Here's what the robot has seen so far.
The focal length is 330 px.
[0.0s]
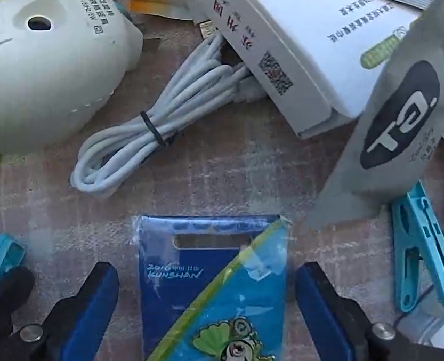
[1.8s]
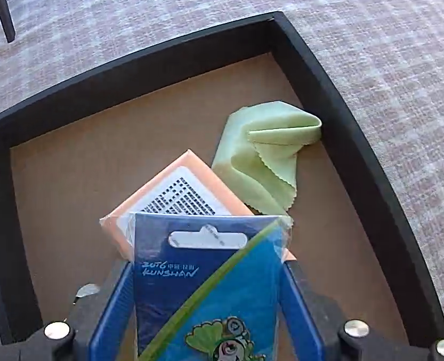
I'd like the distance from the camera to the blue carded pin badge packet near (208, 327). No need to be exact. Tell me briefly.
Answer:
Looks like 11 cm.
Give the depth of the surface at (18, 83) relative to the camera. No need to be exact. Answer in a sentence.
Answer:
The camera is 32 cm from the surface at (18, 83).
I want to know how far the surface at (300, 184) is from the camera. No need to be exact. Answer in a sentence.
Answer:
It's about 27 cm away.
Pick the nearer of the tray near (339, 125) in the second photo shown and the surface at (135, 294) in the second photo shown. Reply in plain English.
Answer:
Going with the surface at (135, 294) in the second photo shown.
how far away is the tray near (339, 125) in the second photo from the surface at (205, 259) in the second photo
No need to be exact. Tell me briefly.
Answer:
Close to 18 cm.
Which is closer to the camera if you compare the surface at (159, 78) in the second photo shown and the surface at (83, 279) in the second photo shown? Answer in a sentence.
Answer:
The surface at (83, 279) in the second photo shown sits closer.
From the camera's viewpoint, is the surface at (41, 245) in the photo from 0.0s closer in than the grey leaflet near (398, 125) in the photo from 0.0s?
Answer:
No
